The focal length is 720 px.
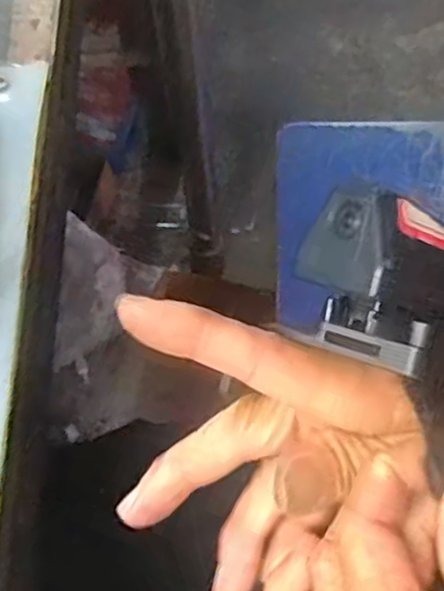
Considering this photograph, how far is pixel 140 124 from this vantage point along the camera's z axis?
108.9 cm

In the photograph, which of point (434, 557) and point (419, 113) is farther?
point (419, 113)

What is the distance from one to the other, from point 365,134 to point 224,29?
0.37 metres

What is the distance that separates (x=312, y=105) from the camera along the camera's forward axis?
119.3 cm

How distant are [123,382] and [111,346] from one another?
0.167 ft

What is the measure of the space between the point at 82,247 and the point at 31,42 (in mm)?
560

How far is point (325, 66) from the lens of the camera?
123.3cm

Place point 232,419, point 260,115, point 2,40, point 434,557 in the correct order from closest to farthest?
point 434,557
point 232,419
point 2,40
point 260,115

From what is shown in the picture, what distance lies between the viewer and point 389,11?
128.6cm

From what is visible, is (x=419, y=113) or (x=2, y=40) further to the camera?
(x=419, y=113)

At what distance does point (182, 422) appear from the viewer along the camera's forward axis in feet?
3.25

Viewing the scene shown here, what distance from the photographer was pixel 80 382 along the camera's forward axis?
0.95 metres

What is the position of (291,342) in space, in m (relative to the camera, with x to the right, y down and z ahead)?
(0.021, 0.014, 0.214)

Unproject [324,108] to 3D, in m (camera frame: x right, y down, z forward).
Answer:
(0.171, -0.314, 1.193)

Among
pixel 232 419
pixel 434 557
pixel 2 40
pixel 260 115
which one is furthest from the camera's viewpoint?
pixel 260 115

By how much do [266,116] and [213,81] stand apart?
103 millimetres

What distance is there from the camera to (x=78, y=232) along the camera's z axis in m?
0.93

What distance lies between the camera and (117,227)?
3.500 feet

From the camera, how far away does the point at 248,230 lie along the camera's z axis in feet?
3.33

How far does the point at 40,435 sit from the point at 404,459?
0.77 metres

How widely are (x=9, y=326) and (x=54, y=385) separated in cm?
66.2

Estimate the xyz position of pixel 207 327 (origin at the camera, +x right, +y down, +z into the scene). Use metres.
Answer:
(-0.004, 0.009, 0.207)

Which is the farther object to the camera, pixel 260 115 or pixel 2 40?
pixel 260 115
